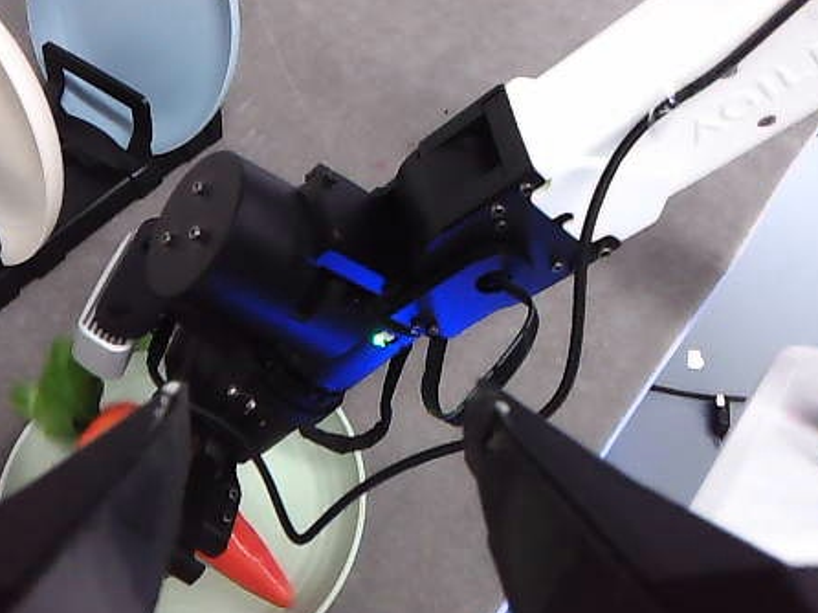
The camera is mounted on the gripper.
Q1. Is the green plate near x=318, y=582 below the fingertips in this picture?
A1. yes

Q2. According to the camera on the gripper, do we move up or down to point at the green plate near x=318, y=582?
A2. down

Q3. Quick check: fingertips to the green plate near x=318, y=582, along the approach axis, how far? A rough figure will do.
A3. 242 millimeters

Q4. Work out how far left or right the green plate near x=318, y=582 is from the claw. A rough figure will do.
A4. left: 7 millimeters

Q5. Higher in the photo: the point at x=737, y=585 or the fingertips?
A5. the fingertips

